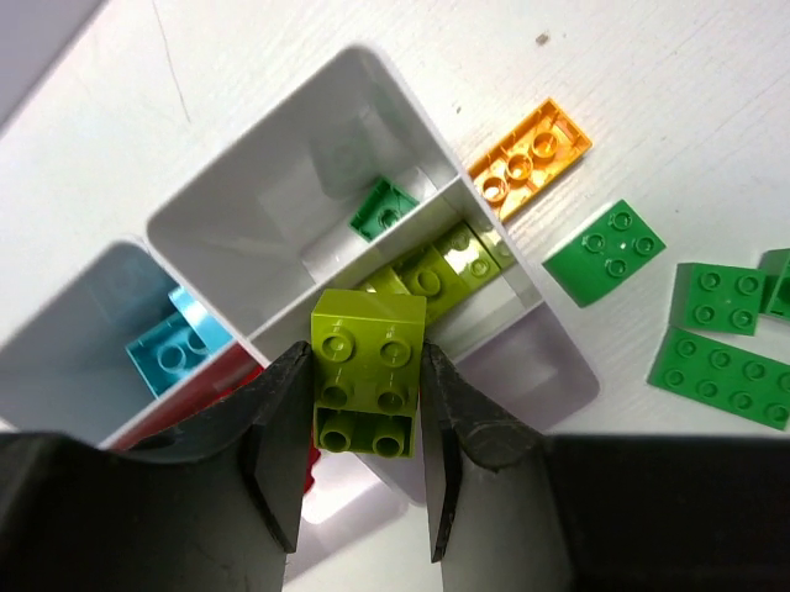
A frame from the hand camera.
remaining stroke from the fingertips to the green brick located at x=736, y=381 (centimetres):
4
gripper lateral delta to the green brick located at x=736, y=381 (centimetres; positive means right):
18
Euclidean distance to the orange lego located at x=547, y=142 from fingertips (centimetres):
16
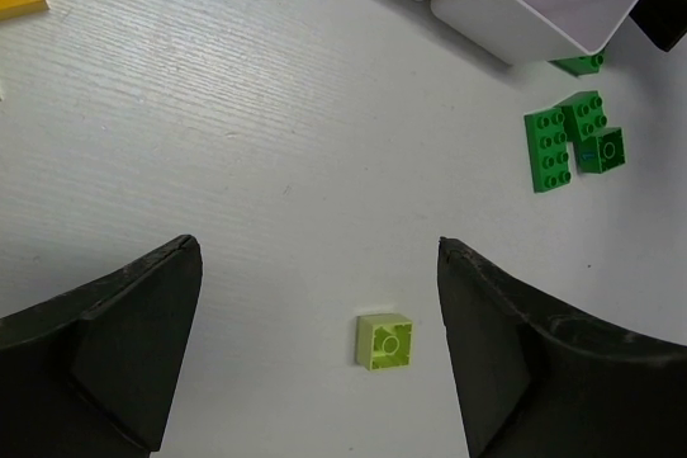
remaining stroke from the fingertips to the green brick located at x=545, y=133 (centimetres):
20
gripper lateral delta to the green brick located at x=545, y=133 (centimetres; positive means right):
17
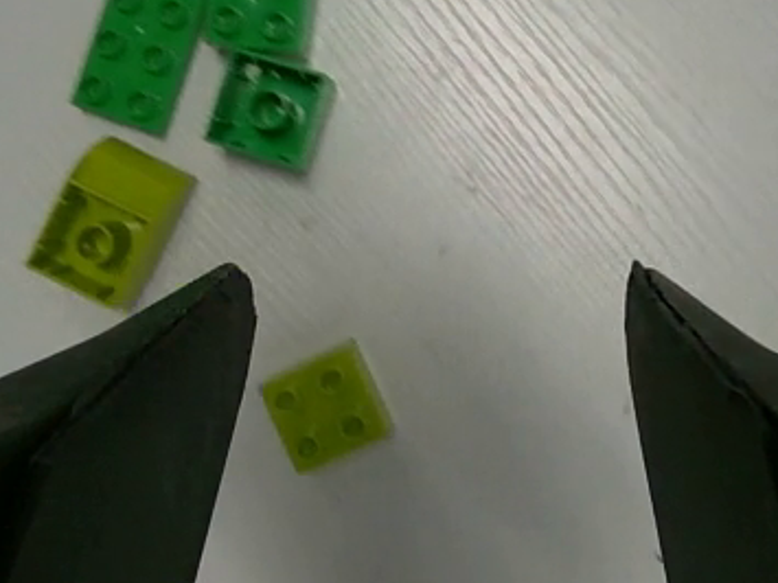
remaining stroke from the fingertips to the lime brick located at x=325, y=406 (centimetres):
4
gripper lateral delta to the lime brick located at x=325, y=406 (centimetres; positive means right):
-4
